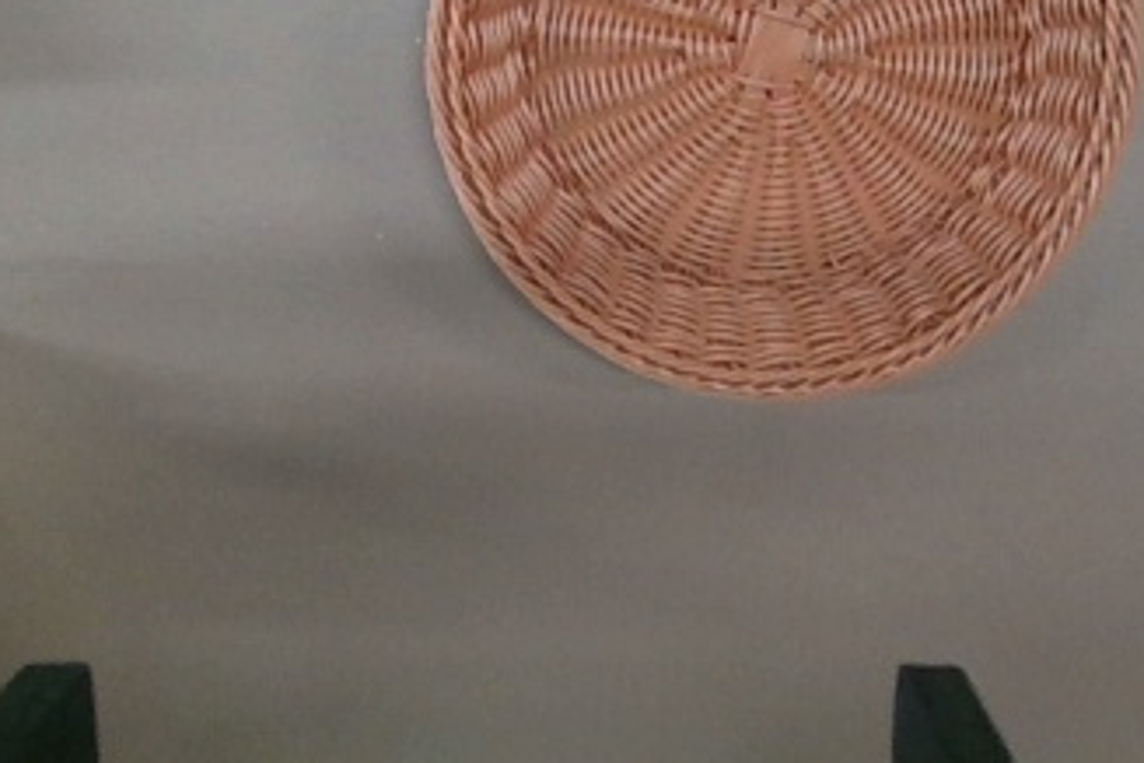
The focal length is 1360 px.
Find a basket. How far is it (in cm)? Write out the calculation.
Pixel: (788, 22)
Edge pixels: (432, 36), (1138, 36)
Apparent size = 1138 - 432 = 706 px
Physical size: about 29.1 cm
Distance = focal length * physical size / apparent size = 1360 * 29.1 / 706 = 56.1 cm
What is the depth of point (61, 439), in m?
0.65
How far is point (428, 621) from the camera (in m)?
0.68
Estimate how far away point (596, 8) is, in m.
0.60
